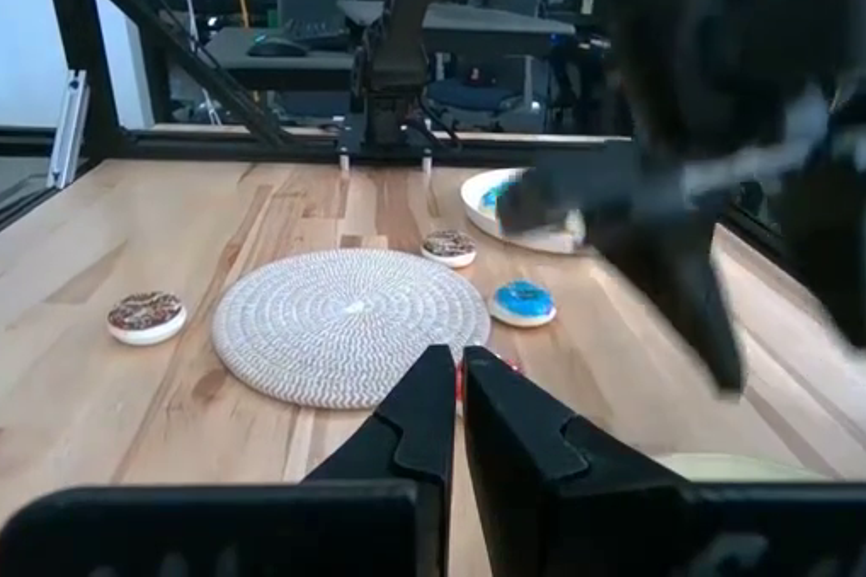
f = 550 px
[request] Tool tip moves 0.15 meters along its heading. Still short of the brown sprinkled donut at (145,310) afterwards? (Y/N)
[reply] Y
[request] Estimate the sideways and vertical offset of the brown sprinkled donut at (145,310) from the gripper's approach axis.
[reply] left by 0.191 meters, down by 0.099 meters
